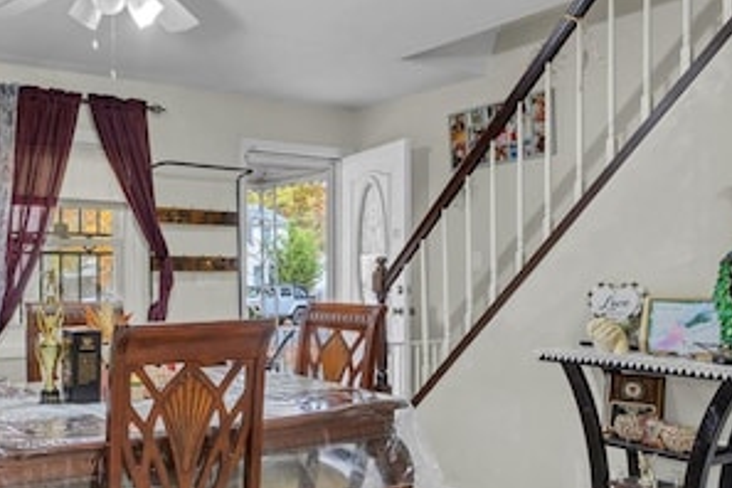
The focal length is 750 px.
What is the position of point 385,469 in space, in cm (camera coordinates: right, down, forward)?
(5, 74, 244)

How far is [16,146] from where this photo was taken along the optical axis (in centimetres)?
415

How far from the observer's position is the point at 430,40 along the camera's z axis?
439cm

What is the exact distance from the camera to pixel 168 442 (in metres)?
1.90

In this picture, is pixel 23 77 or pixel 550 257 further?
pixel 23 77

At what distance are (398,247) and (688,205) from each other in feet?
7.22

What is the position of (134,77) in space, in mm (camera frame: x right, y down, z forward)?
(-1525, -1089, 4775)

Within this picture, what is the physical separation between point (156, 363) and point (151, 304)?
318cm

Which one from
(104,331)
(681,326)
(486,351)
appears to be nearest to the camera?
(104,331)

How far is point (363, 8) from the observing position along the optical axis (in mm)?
3835

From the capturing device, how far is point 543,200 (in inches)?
181

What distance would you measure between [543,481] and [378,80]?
2.83m

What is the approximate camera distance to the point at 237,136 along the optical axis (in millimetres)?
5380

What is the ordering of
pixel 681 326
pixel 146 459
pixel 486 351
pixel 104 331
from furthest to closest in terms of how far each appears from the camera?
pixel 486 351, pixel 681 326, pixel 104 331, pixel 146 459

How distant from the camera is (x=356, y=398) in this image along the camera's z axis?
8.17 ft

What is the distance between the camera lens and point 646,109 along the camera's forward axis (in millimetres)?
3496

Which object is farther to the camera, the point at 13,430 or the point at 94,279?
the point at 94,279

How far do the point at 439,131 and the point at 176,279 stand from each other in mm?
2095

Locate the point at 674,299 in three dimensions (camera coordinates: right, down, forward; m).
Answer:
(1.16, 0.23, 3.23)

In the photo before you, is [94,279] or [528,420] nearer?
[528,420]

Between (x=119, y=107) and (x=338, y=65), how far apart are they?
141 cm

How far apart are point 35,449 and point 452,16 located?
3092mm

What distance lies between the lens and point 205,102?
5.21 m
